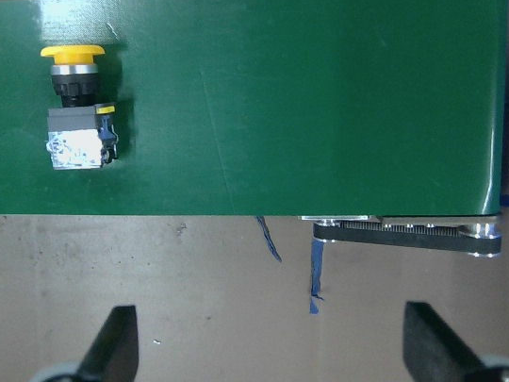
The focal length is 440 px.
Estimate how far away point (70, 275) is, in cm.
39.7
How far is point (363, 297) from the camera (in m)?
0.38
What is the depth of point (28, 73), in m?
0.31
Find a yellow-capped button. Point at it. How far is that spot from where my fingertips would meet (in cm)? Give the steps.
Where the fingertips would meet: at (267, 313), depth ~ 16.0 cm
Yellow-capped button: at (65, 54), depth ~ 28.3 cm
Forward = object depth - fingertip depth = 28.3 - 16.0 = 12.3 cm
Right of the fingertips ~ -12.2 cm
Down from the fingertips ~ -12.3 cm
Distance = sqrt(forward**2 + right**2 + down**2) = sqrt(12.3**2 + (-12.2)**2 + (-12.3)**2) = 21.2 cm
